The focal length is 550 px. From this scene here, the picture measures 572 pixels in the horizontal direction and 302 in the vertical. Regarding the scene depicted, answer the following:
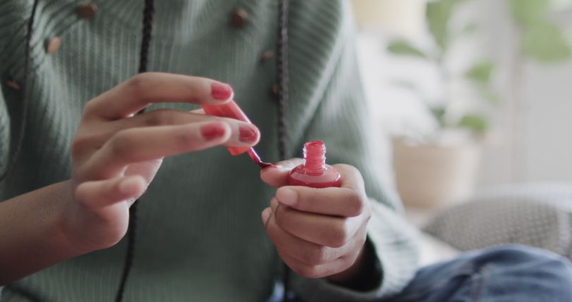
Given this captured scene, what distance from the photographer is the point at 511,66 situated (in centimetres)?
236

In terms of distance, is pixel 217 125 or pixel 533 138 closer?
pixel 217 125

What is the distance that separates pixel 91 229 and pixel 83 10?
0.34 m

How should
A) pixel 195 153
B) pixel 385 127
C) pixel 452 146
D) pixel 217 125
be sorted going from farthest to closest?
pixel 385 127, pixel 452 146, pixel 195 153, pixel 217 125

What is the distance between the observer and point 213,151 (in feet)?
2.46

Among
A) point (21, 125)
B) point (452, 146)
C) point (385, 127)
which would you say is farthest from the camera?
point (385, 127)

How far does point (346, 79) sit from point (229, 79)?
18 cm

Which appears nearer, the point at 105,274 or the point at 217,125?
the point at 217,125

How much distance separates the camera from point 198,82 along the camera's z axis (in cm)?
40

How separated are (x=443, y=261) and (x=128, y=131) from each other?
1.67ft

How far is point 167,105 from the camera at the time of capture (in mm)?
724

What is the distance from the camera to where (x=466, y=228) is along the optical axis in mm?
1171

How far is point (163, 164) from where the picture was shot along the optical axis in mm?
716

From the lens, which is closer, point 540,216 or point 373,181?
point 373,181

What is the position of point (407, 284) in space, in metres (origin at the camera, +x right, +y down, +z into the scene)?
(0.15, 0.17, 0.68)

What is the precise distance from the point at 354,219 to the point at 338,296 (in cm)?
20

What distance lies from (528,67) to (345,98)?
1.71 m

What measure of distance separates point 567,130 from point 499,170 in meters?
0.38

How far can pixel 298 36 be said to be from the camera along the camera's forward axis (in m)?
0.77

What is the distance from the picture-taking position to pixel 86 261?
0.67 m

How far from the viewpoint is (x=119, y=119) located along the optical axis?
0.42 metres

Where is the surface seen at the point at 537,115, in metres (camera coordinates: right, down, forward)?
(1.01, -0.14, 2.23)

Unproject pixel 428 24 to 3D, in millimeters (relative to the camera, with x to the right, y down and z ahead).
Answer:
(473, -420, 1863)
